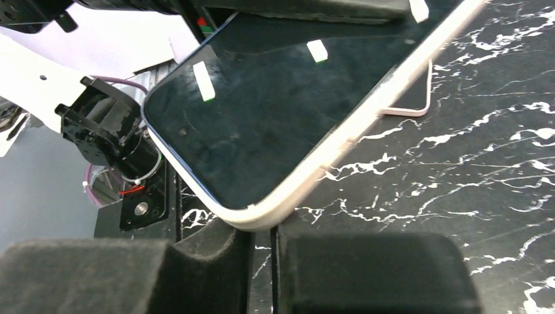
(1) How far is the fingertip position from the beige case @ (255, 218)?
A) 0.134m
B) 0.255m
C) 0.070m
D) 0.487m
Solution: C
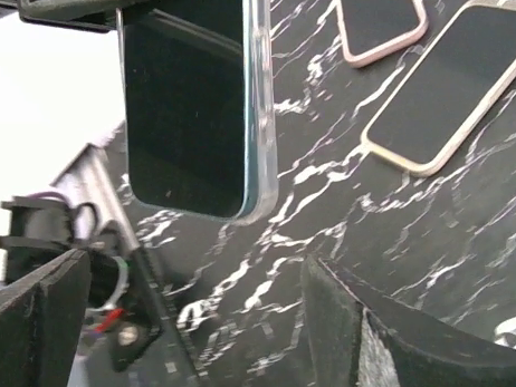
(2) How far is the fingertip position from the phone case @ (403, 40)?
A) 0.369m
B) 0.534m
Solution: A
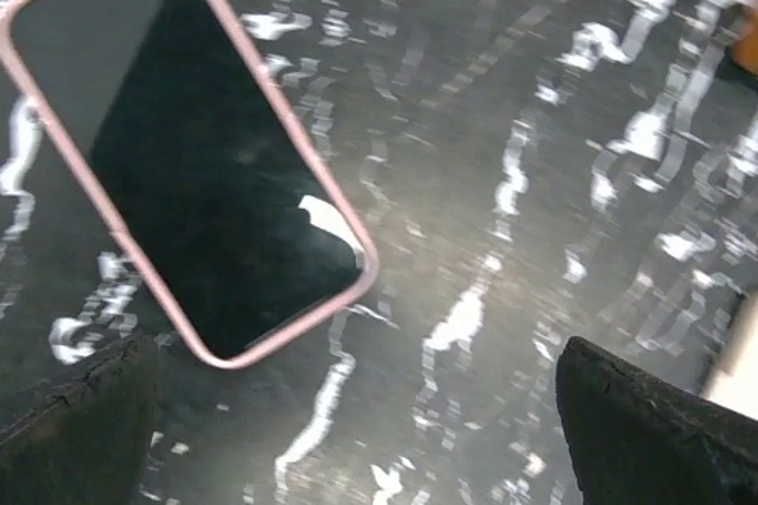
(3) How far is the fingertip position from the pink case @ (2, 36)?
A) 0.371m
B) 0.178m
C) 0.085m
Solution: B
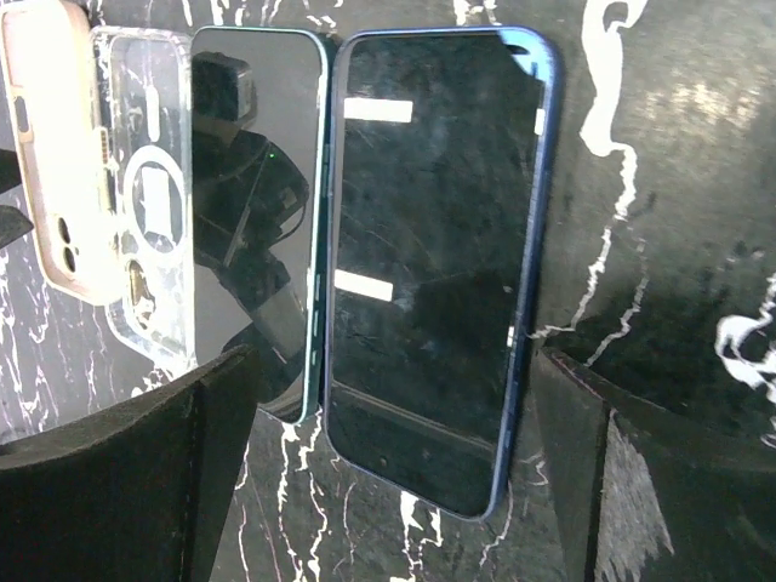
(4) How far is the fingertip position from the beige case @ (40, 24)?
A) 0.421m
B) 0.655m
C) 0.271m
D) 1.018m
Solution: C
